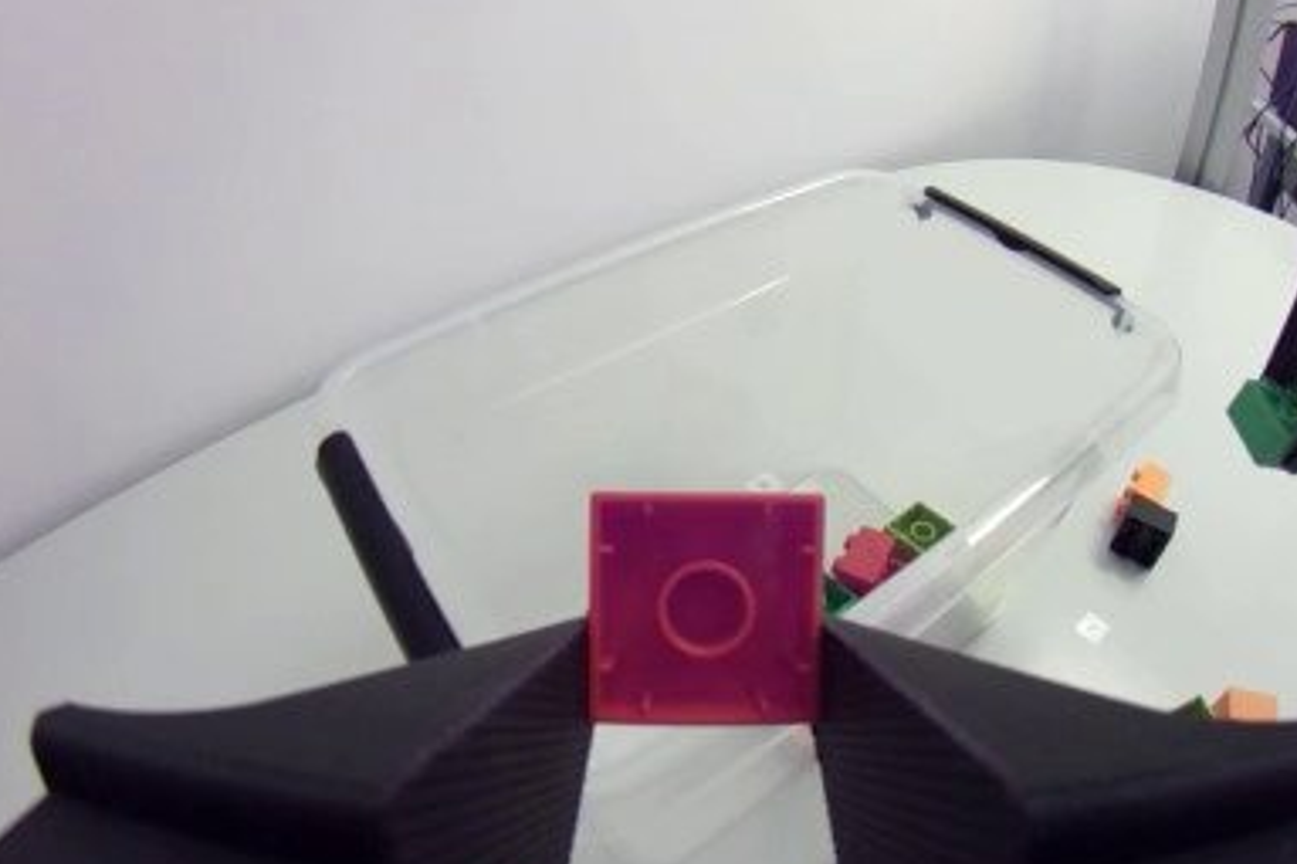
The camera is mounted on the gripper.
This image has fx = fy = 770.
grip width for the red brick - 3.2 centimetres
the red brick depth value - 10.3 centimetres
